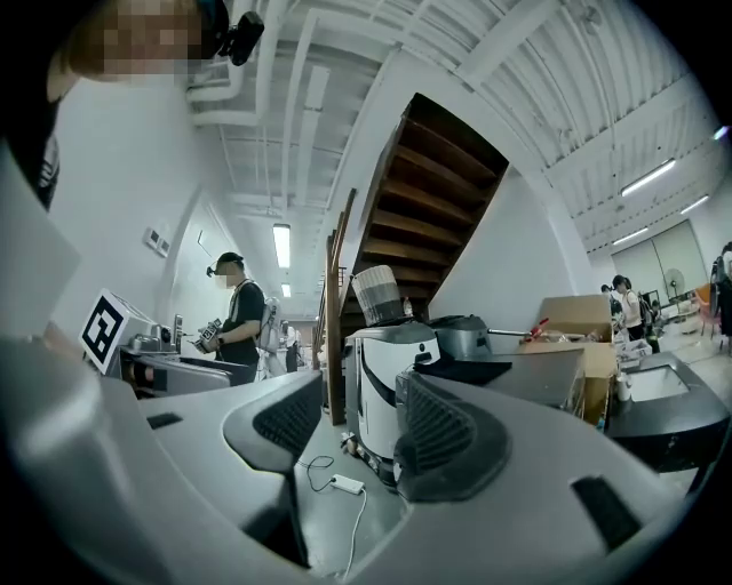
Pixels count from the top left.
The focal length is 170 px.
> From where this photo was taken, how far away is the point at (283, 198) (m)?
It's roughly 1.50 m from the lens.
> Work out how far the point at (284, 246) is from the camera's viewpoint. In m, please.
2.20 m.
> Compute the depth of the point at (321, 247) in camera coordinates. In m, please.
The depth is 2.82 m.
> I'm trying to figure out if the point at (379, 144) or the point at (454, 256) is closer to the camera. Which?
The point at (379, 144) is nearer.
> Now find how far the point at (283, 198) is from the point at (341, 155). In m, please.
0.70 m or so.
> Distance of the point at (379, 144) relative to the point at (454, 256) (m)?
About 1.48 m, straight-line.
> Which would the camera see as farther away: the point at (341, 155) or the point at (358, 139)?
The point at (341, 155).
